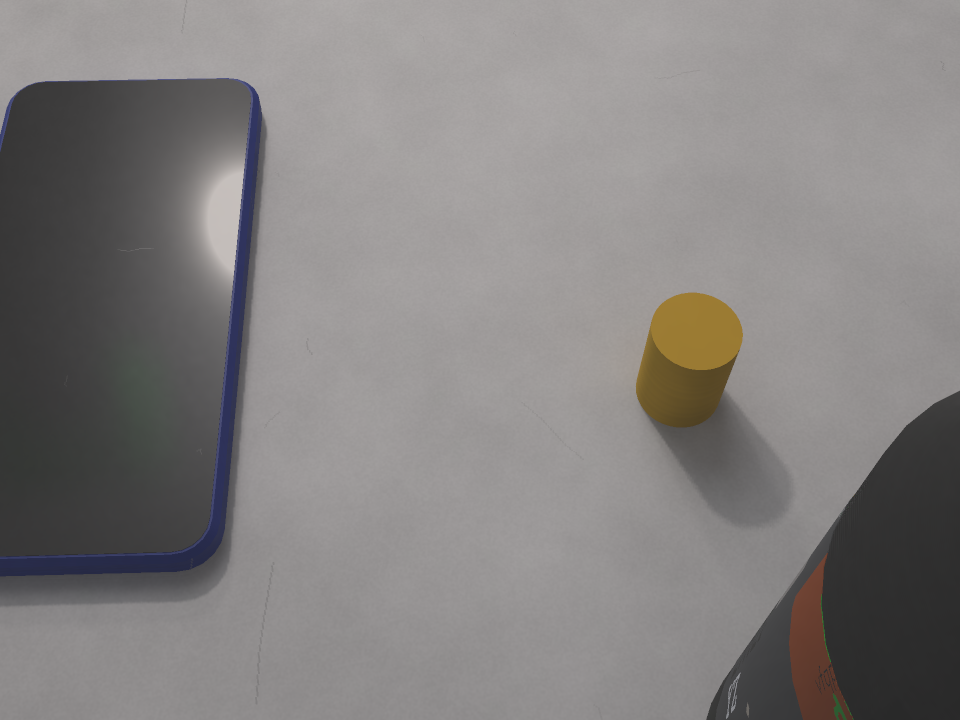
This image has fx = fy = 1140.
From the viewpoint of this photo, the phone at column 121, row 319 is 27.6 cm away.
The spot at column 48, row 483 is at a depth of 25.4 cm.
The camera depth at the cap at column 688, row 359 is 24.9 cm.
The distance between the lens and the spot at column 12, row 653 is 24.2 cm.
The depth of the spot at column 958, row 86 is 32.8 cm.
With the spot at column 890, row 632 set to zero depth, the spot at column 859, row 467 sits at 13.4 cm.
The distance separating the phone at column 121, row 319 and the cap at column 688, row 359 is roughly 13.5 cm.
